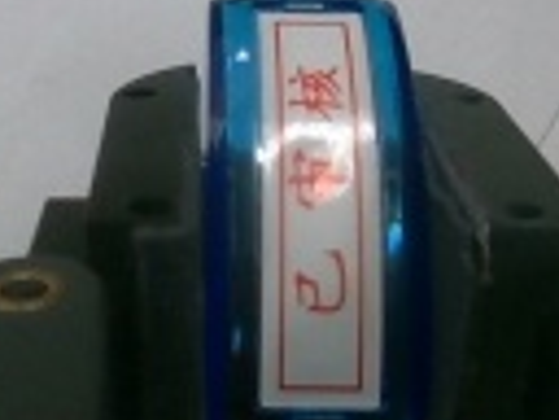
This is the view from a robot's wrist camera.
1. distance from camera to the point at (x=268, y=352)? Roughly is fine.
10 cm
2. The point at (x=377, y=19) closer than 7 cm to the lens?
Nope
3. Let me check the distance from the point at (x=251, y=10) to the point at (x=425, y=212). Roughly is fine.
3 cm
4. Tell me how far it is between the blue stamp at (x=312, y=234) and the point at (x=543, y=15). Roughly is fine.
10 cm
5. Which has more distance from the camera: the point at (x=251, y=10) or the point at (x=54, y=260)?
The point at (x=251, y=10)
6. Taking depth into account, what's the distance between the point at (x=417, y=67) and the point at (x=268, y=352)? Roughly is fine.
9 cm
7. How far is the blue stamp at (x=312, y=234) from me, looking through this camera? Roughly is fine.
10 cm
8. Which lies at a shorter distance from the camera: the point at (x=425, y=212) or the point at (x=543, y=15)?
The point at (x=425, y=212)
